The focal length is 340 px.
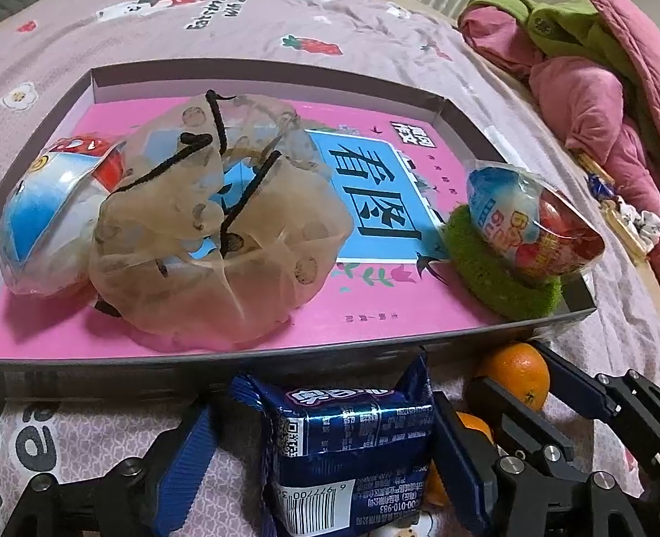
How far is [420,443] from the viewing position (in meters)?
0.09

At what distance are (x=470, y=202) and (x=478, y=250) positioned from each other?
0.03 metres

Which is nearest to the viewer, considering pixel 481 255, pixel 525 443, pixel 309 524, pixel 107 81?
pixel 309 524

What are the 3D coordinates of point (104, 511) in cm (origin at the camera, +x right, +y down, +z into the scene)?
(-5.0, 5.1, 4.7)

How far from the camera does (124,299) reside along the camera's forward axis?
9.9 cm

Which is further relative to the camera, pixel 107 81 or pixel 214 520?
pixel 107 81

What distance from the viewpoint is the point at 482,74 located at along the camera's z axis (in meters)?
0.50

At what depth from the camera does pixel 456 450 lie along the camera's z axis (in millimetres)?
80

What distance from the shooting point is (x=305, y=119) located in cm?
23.1

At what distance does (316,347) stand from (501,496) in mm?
65

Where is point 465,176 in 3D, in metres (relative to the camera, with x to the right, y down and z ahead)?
(0.104, -0.073, 0.243)

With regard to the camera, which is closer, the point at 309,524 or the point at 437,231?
the point at 309,524

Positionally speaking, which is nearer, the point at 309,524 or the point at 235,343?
the point at 309,524

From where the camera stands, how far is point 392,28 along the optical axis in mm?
516

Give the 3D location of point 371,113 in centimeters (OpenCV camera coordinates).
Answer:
(3.5, -13.2, 26.6)

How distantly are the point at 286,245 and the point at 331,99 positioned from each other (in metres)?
0.20

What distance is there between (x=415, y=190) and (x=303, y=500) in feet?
0.62

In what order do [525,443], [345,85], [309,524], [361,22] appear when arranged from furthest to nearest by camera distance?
1. [361,22]
2. [345,85]
3. [525,443]
4. [309,524]

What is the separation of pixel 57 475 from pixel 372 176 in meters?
0.22

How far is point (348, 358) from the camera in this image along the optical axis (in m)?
0.10

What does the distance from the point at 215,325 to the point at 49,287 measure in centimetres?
6.3

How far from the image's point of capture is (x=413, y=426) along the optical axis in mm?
91

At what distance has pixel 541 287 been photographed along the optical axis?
15.1cm
